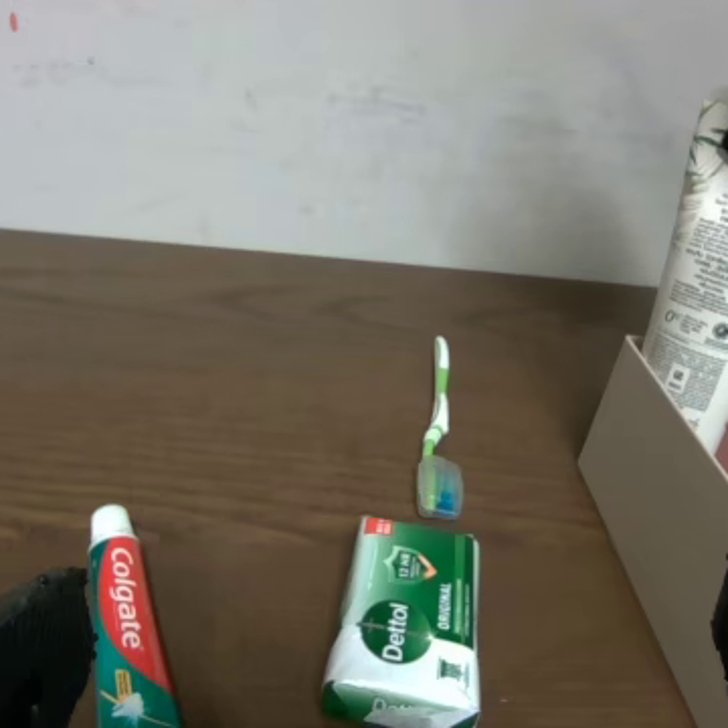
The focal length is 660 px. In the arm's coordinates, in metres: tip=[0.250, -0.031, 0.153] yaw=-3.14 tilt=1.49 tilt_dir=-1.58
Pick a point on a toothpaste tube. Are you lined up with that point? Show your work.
Toothpaste tube: pixel (132, 676)
Going straight down, the gripper lands: below the picture
Gap right in the picture ≈ -0.068 m
Gap up in the picture ≈ 0.078 m
Picture right, in the arm's axes = (cos(yaw), sin(yaw)) = (cos(-3.14), sin(-3.14)) = (-1.000, -0.002)
Picture up, in the arm's axes = (-sin(yaw), cos(yaw)) = (0.002, -1.000)
Move = gap right × picture right + gap up × picture up = -0.068 × (-1.000, -0.002) + 0.078 × (0.002, -1.000) = (0.068, -0.078) m
New position = tip + move = (0.250, -0.031) + (0.068, -0.078) = (0.318, -0.109) m
Length of the move = √(0.068² + (-0.078)²) = 0.103 m
Lined up (within 0.02 m)? 0.103 ≥ 0.02, so no
